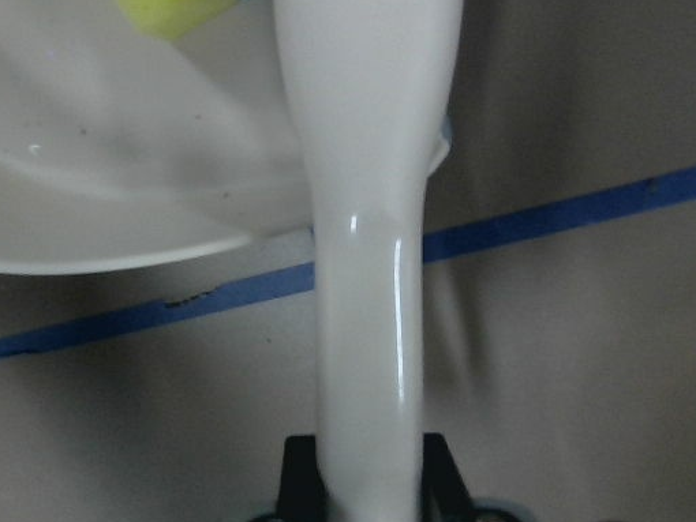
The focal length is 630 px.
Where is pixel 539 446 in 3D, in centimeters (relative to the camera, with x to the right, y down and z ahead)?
(6.6, 6.4, 22.4)

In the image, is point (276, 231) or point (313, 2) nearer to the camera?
point (313, 2)

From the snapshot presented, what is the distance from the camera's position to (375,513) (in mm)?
130

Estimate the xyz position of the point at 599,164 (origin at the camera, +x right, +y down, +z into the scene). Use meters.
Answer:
(0.075, -0.029, 0.193)

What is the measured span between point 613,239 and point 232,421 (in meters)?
0.146

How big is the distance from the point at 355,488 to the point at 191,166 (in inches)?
4.58

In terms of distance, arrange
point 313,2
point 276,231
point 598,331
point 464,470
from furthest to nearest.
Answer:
1. point 464,470
2. point 598,331
3. point 276,231
4. point 313,2

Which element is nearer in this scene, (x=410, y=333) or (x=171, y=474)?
(x=410, y=333)

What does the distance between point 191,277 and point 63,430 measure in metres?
0.087

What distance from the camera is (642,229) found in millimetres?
197

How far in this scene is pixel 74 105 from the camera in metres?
0.199

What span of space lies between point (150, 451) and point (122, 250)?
0.316 feet

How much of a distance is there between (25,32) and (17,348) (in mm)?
116

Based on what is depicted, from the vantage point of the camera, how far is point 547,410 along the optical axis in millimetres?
219

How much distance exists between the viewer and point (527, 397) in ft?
0.717

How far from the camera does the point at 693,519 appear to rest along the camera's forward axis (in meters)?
0.226

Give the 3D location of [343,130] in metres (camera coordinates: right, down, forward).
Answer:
(-0.001, -0.026, 0.123)

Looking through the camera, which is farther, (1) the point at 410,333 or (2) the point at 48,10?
(2) the point at 48,10

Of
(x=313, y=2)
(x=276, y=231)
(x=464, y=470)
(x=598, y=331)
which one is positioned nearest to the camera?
(x=313, y=2)

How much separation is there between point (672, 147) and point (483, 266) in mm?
64

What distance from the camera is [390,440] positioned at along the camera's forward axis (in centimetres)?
12.9

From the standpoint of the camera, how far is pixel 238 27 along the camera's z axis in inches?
7.35

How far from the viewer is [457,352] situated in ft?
0.709
